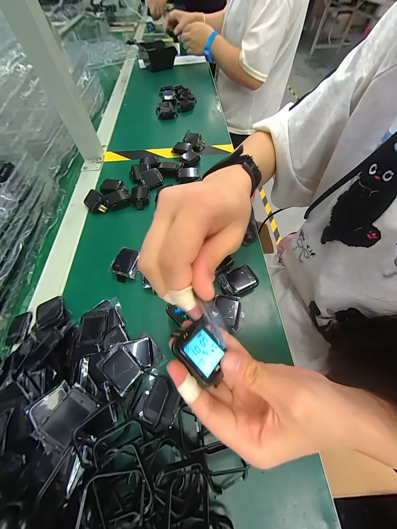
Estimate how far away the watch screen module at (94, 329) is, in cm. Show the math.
Edges: (92, 309), (92, 345)
Real size ≈ 4.4 cm
Size in pixels = 345 − 309 = 36 px
Focal length ≈ 190 px
Distance = focal length × real size ÷ size in pixels = 190 × 4.4 ÷ 36 = 23.2 cm
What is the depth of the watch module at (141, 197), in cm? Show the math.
Edges: (140, 185), (140, 210)
Real size ≈ 4.5 cm
Size in pixels = 210 − 185 = 25 px
Distance = focal length × real size ÷ size in pixels = 190 × 4.5 ÷ 25 = 34.2 cm
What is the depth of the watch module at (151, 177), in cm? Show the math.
Edges: (141, 183), (161, 173)
Real size ≈ 4.4 cm
Size in pixels = √((161 − 141)² + (183 − 173)²) = 22 px
Distance = focal length × real size ÷ size in pixels = 190 × 4.4 ÷ 22 = 38.0 cm
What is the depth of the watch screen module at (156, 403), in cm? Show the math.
Edges: (170, 379), (146, 427)
Real size ≈ 5.6 cm
Size in pixels = √((170 − 146)² + (427 − 379)²) = 54 px
Distance = focal length × real size ÷ size in pixels = 190 × 5.6 ÷ 54 = 19.7 cm
